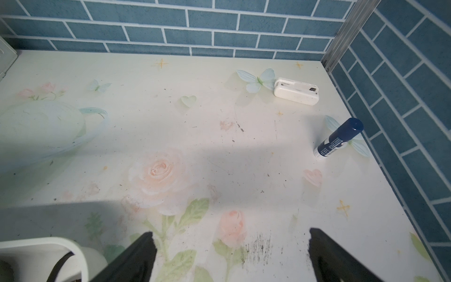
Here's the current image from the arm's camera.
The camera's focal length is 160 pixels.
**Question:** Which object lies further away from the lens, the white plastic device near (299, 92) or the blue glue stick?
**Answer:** The white plastic device.

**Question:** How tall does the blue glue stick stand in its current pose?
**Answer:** 9.5 centimeters.

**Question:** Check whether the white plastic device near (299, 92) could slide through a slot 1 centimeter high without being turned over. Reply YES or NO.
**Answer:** NO.

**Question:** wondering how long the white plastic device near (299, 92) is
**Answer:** 10.5 centimeters.

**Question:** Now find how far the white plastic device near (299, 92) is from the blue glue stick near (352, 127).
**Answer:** 15.6 centimeters.

